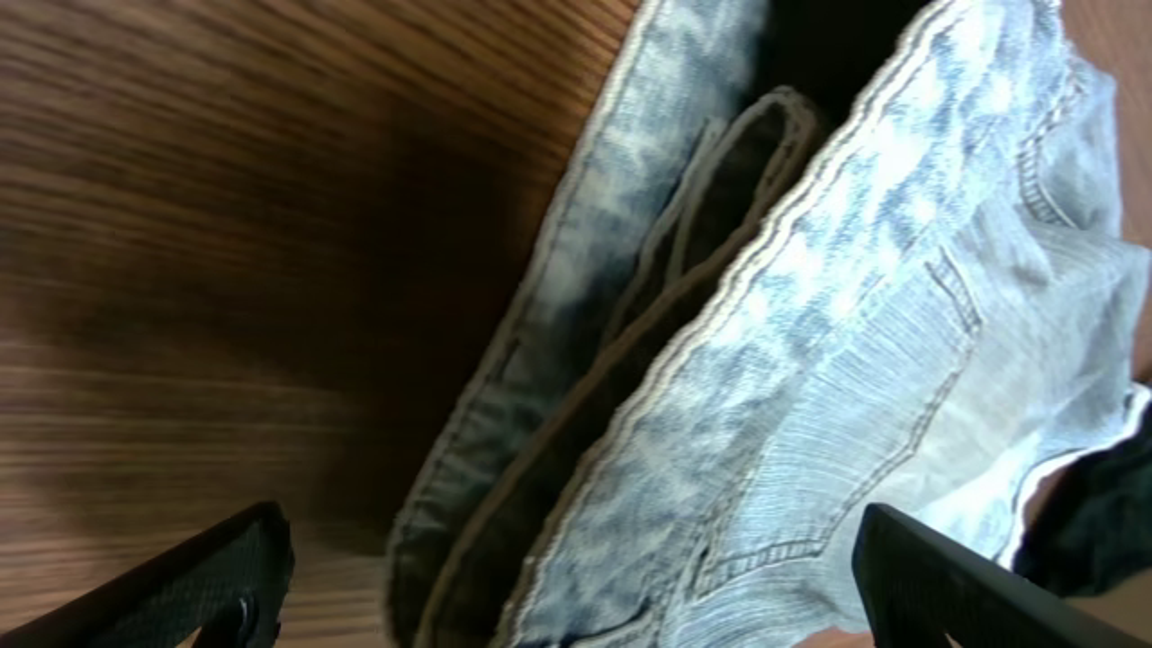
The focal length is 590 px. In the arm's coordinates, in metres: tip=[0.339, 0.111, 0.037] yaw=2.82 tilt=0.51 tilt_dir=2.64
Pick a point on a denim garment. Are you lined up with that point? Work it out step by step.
Denim garment: at (902, 351)
Where the gripper would land: (570, 528)
Gap right in the picture ≈ 0.150 m
Gap up in the picture ≈ -0.033 m, ignoring height (the point only appears above the landing spot because of the viewpoint)
Picture right, in the arm's axes = (cos(yaw), sin(yaw)) = (cos(2.82), sin(2.82)) = (-0.949, 0.316)
Picture up, in the arm's axes = (-sin(yaw), cos(yaw)) = (-0.316, -0.949)
Move = gap right × picture right + gap up × picture up = 0.150 × (-0.949, 0.316) + (-0.033) × (-0.316, -0.949) = (-0.132, 0.079) m
New position = tip + move = (0.339, 0.111) + (-0.132, 0.079) = (0.207, 0.190) m
Length of the move = √((-0.132)² + 0.079²) = 0.154 m
Lined up (within 0.02 m)? 0.154 ≥ 0.02, so no
